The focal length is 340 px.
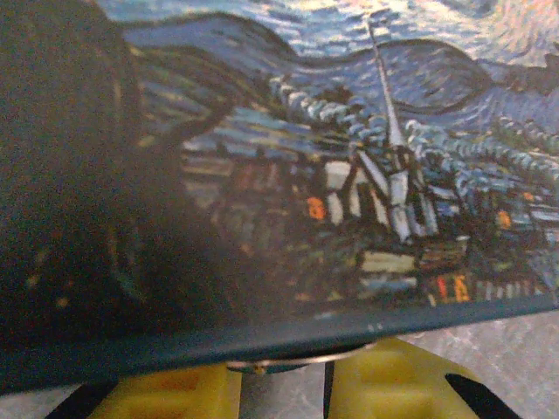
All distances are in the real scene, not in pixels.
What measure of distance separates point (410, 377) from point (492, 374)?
11.9 cm

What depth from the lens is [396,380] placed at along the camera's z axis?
0.232 feet

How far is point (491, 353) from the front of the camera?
15.5 centimetres

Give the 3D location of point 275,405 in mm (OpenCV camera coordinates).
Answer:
(0, 61, 107)

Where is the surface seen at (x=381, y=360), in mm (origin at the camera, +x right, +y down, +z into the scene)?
(22, 31, 71)

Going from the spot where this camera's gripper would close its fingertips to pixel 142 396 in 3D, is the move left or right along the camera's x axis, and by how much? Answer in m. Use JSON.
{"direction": "left", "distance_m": 0.024}

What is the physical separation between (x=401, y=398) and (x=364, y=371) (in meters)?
0.013

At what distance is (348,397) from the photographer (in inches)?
2.25

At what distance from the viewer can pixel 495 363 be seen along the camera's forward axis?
155mm

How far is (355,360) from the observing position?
0.228 ft

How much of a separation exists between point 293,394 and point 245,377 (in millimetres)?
18

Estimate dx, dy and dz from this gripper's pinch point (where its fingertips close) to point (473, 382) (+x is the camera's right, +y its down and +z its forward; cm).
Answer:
(3.4, -0.4, -3.4)

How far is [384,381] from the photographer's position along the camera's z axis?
0.071m

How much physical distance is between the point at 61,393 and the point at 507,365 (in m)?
0.179

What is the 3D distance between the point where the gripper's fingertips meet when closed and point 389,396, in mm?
41

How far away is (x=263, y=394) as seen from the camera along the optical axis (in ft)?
0.350

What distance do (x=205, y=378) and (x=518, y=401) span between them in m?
0.162

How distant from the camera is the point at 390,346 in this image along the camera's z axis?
7.4cm

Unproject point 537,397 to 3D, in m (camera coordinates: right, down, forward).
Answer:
(0.124, 0.088, 0.161)

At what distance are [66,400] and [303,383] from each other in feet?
0.247

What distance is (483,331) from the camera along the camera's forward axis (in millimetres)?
157
